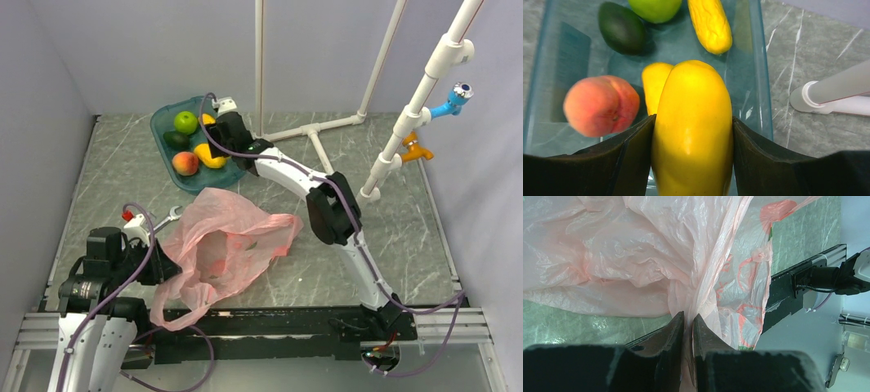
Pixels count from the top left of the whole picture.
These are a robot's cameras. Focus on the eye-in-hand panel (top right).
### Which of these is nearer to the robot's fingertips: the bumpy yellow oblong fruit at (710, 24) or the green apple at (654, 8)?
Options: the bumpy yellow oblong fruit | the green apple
the bumpy yellow oblong fruit

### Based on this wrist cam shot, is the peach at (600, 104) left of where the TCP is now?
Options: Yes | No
Yes

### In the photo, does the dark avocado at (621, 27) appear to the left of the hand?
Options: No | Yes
Yes

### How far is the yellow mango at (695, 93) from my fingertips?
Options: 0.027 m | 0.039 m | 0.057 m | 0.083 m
0.039 m

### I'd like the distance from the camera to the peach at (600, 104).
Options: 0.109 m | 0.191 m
0.191 m

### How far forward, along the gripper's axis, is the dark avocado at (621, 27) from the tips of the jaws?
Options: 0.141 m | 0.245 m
0.141 m

